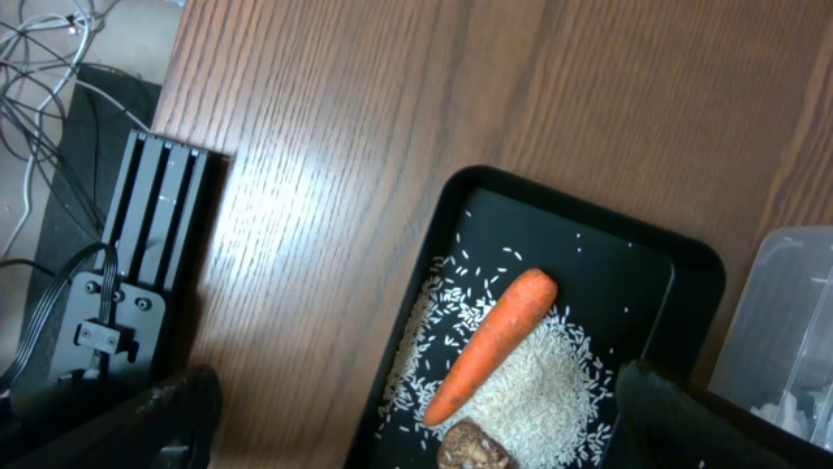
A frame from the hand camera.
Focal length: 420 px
The arm's lateral step to align the jaws with the black tray at [641, 275] is 15.7 centimetres right.
For the fingers to line up with the carrot at [516, 314], the hand should shift 6.4 centimetres right.
Along the tool axis, the carrot at [516, 314] sits beyond the tool tip by 15.6 centimetres.
